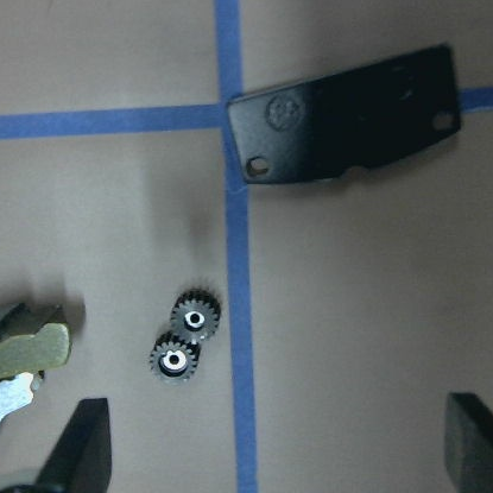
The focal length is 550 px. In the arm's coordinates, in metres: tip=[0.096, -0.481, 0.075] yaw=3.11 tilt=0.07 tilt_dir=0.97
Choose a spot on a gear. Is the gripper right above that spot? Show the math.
Gear: at (195, 317)
Spot straight below the gripper: (267, 305)
Error right in the image ≈ -0.032 m
Error up in the image ≈ -0.003 m
Image right, in the arm's axes = (cos(yaw), sin(yaw)) = (cos(3.11), sin(3.11)) = (-1.000, 0.032)
Image up, in the arm's axes = (-sin(yaw), cos(yaw)) = (-0.032, -1.000)
Move = error right · image right + error up · image up = -0.032 · (-1.000, 0.032) + (-0.003) · (-0.032, -1.000) = (0.032, 0.002) m
New position = tip + move = (0.096, -0.481) + (0.032, 0.002) = (0.128, -0.479) m
Distance to move = √(0.032² + 0.002²) = 0.032 m
Lined up (within 0.02 m)? 0.032 ≥ 0.02, so no
